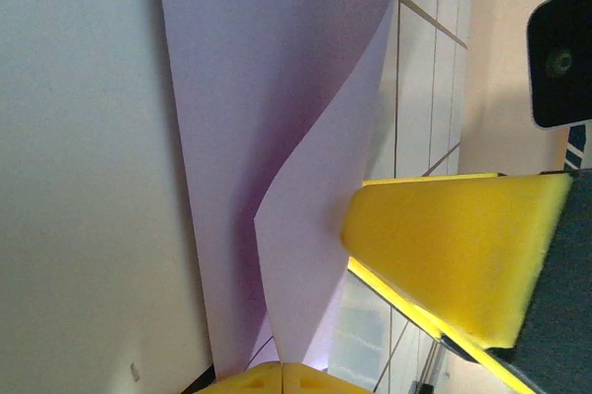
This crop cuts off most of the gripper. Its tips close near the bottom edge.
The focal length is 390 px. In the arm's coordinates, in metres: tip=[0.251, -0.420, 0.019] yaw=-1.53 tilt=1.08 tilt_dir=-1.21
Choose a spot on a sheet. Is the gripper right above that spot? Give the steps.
Sheet: at (257, 118)
Where the gripper would land: (245, 371)
Gap right in the picture ≈ 0.006 m
Gap up in the picture ≈ 0.062 m
Picture right, in the arm's axes = (cos(yaw), sin(yaw)) = (cos(-1.53), sin(-1.53)) = (0.041, -0.999)
Picture up, in the arm's axes = (-sin(yaw), cos(yaw)) = (0.999, 0.041)
Move = gap right · picture right + gap up · picture up = 0.006 · (0.041, -0.999) + 0.062 · (0.999, 0.041) = (0.062, -0.003) m
New position = tip + move = (0.251, -0.420) + (0.062, -0.003) = (0.313, -0.423) m
Distance to move = √(0.062² + (-0.003)²) = 0.062 m
Lined up (within 0.02 m)? 0.062 ≥ 0.02, so no
